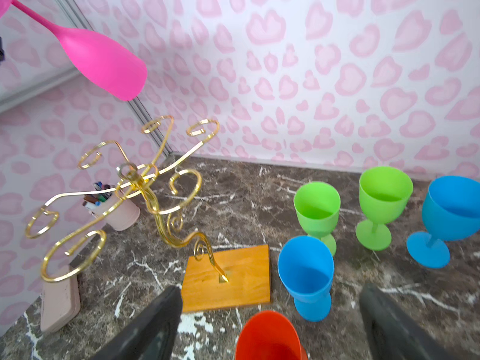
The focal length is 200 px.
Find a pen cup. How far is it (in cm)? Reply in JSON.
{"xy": [124, 216], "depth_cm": 64.9}
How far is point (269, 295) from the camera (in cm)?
41.8
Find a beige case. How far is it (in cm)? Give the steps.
Location: (61, 303)
Opposite edges: (60, 281), (60, 328)
Size in pixels = 328 - 281 = 47 px
Actual size ≈ 11.5 cm
Distance = focal length * actual size / size in pixels = 200 * 11.5 / 47 = 48.9 cm
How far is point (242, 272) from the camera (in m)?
0.463
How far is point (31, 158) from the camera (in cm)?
58.1
